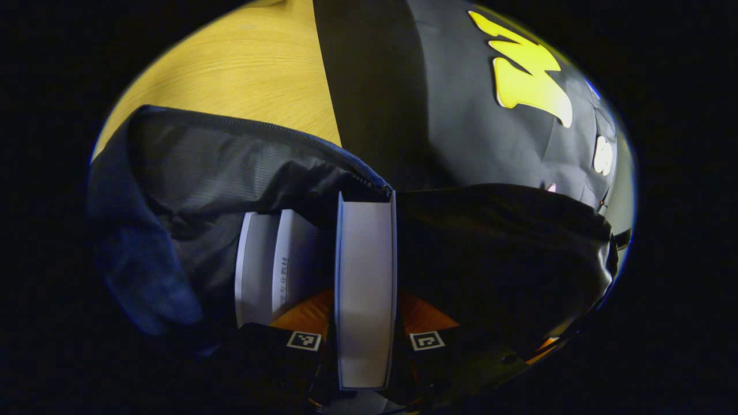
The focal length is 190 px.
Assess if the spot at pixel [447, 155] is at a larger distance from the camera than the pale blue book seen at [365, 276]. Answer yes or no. yes
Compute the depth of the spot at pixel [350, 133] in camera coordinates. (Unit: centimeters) roughly 31.4 cm
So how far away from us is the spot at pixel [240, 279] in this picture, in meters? roughly 0.106 m
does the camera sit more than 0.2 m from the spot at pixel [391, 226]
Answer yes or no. no
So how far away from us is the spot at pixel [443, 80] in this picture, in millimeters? roughly 199 mm
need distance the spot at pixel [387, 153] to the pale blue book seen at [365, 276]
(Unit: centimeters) roughly 28.9 cm
